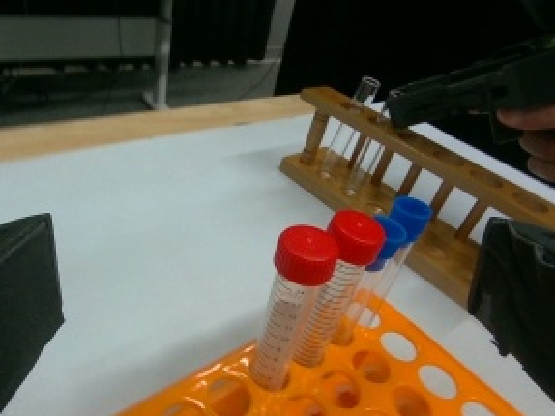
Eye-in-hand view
the red cap seen at (304, 258) - width - 0.8 inches
the blue cap seen at (410, 211) vs the red cap seen at (304, 258) closest - the red cap
camera-to-wooden test-tube rack seen at (441, 258) distance - 12.8 inches
